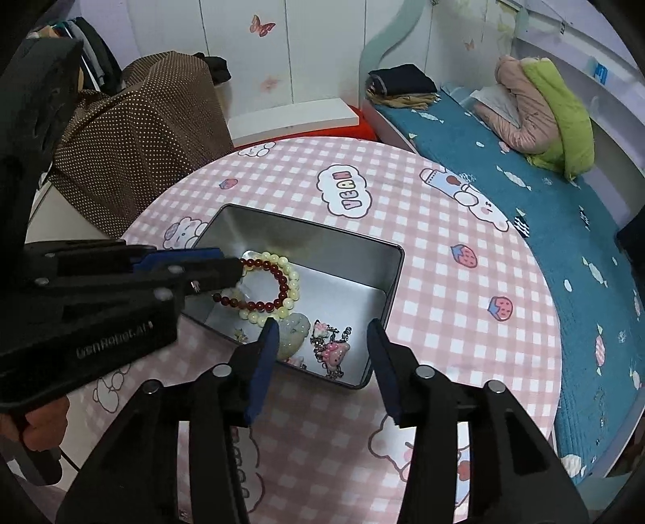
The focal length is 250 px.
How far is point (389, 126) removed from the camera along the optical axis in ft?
3.192

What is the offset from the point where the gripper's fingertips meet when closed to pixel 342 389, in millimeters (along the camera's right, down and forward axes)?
(14, 60, 41)

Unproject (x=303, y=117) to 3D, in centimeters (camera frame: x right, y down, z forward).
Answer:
(-8.7, -68.6, 103.8)

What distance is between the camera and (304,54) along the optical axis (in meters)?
0.930

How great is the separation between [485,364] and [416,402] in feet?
0.510

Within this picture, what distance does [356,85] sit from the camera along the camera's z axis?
44.54 inches

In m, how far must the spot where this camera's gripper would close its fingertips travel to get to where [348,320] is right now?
0.074

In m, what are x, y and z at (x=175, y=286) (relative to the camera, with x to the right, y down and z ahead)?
(-0.054, 0.009, 0.080)

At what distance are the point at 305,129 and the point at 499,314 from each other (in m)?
1.088

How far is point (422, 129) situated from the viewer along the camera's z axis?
88.5 centimetres

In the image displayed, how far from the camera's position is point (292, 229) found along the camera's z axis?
0.184 meters

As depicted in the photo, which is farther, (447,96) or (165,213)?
(447,96)

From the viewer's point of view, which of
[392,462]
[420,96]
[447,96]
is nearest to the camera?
[392,462]

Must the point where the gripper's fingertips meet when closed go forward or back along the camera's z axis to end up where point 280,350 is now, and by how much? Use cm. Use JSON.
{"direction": "forward", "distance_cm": 5.4}

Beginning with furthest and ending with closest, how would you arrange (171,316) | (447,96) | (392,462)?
(447,96)
(392,462)
(171,316)

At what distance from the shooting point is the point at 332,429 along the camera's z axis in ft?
0.502

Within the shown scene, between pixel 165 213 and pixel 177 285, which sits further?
pixel 165 213

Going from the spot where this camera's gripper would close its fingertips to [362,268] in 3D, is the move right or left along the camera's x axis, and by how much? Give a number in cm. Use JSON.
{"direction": "right", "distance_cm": 3.0}

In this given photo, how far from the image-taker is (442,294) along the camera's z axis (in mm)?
207

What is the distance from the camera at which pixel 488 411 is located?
5.3cm

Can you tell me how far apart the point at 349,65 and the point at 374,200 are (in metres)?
1.242

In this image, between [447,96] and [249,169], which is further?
[447,96]

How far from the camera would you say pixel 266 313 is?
200mm

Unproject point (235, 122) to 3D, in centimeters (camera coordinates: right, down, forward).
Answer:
(-44.6, -72.2, 108.1)

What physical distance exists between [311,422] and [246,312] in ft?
0.341

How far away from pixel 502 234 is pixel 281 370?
278 mm

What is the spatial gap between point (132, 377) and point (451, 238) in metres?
0.359
